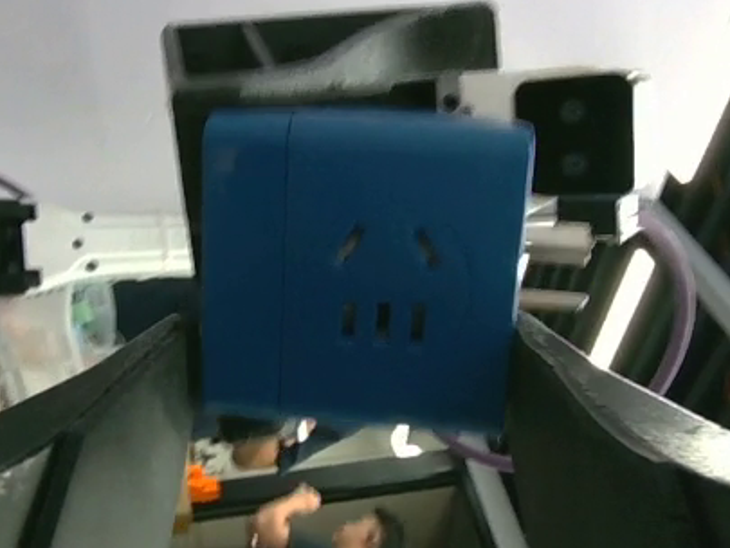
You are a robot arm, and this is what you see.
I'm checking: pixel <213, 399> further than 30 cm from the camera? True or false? False.
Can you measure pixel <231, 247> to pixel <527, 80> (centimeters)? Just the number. 15.4
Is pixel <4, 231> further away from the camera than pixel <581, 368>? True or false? True.
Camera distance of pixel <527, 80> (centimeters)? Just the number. 24.2
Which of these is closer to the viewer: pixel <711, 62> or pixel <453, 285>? pixel <453, 285>
